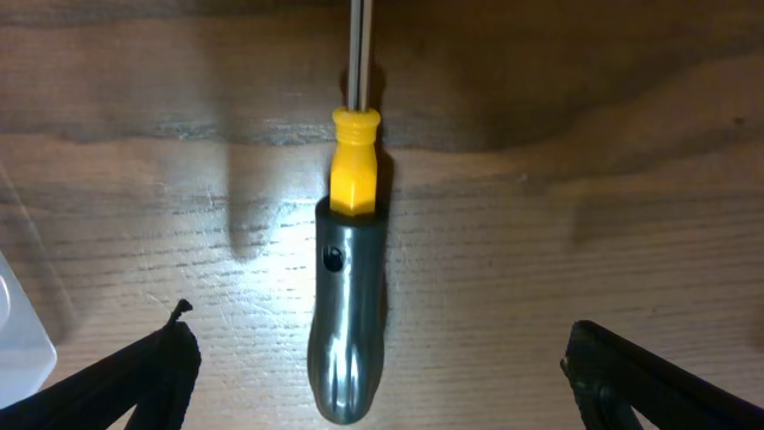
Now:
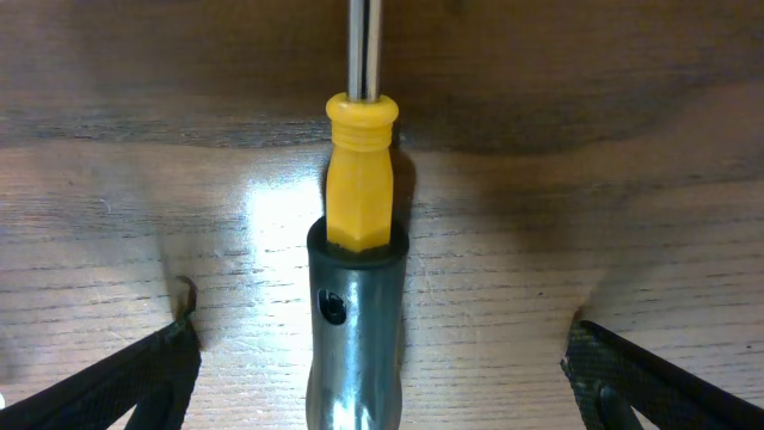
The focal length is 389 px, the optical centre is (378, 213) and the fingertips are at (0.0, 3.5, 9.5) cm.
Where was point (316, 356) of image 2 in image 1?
[318, 305]
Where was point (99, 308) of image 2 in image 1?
[145, 274]
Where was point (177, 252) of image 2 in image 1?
[212, 226]
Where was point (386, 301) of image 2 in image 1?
[372, 254]
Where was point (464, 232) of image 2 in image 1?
[431, 212]
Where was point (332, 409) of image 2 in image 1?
[331, 346]
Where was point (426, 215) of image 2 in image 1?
[402, 198]
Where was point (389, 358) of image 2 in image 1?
[374, 305]
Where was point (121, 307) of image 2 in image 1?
[162, 273]
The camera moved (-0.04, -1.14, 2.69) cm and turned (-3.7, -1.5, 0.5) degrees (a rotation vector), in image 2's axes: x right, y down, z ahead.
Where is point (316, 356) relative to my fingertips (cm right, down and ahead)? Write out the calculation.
In image 1: (318, 305)
Lens distortion: small
Corrected for the turn = (318, 305) rotated by (3.7, 1.5, -0.5) degrees = (330, 279)
Disparity in y = 279 - 356 = -77 px
Pixels from centre = 279 - 213 = 66 px
Depth = (focal length * move down - pixels from centre * move ahead) / disparity = (389 * (-1.14) - 66 * 2.69) / (-77) = (-443.46 - 177.54) / (-77) = -621 / (-77) = 8.1 cm
Right of the camera = (x - centre x) * depth / focal length = (316 - 378) * 8.1 / 389 = -1.3 cm
Down from the camera = (y - centre y) * depth / focal length = (356 - 213) * 8.1 / 389 = 3.0 cm
From the fingertips = (right, down, depth) - fingertips = (-1.3, 3.0, 8.1) - (0.0, 3.5, 9.5) = (-1.3, -0.5, -1.4) cm
Between the fingers? maybe
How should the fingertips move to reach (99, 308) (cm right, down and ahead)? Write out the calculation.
In image 1: (145, 274)
Lens distortion: small
Corrected for the turn = (145, 274) rotated by (3.7, 1.5, -0.5) degrees = (161, 250)
Disparity in x = 161 - 99 = 62 px
Pixels from centre = 161 - 378 = -217 px
Depth = (focal length * move right - pixels from centre * move ahead) / disparity = (389 * (-0.04) - (-217) * 2.69) / 62 = (-15.56 - (-583.73)) / 62 = 568.17 / 62 = 9.2 cm
Right of the camera = (x - centre x) * depth / focal length = (99 - 378) * 9.2 / 389 = -6.6 cm
Down from the camera = (y - centre y) * depth / focal length = (308 - 213) * 9.2 / 389 = 2.2 cm
From the fingertips = (right, down, depth) - fingertips = (-6.6, 2.2, 9.2) - (0.0, 3.5, 9.5) = (-6.6, -1.3, -0.3) cm
Between the fingers? no
